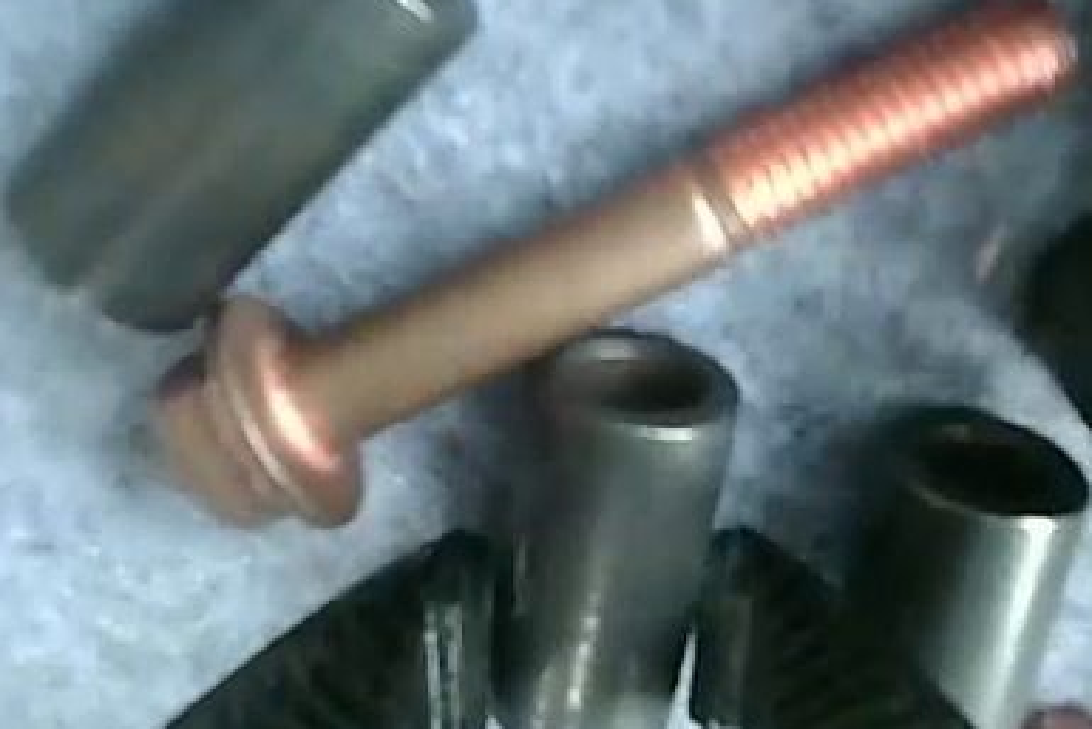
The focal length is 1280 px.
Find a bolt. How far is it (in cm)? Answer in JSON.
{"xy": [585, 287], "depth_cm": 9.7}
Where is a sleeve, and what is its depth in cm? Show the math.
Location: (619, 472)
Endpoints: (518, 527), (701, 566)
Apparent span = √((701 - 518)² + (566 - 527)²) = 187 px
Real span ≈ 1.5 cm
Depth = focal length × real span / apparent span = 1280 × 1.5 / 187 = 10.3 cm
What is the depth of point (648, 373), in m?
0.10
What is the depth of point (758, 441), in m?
0.11
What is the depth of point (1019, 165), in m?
0.10
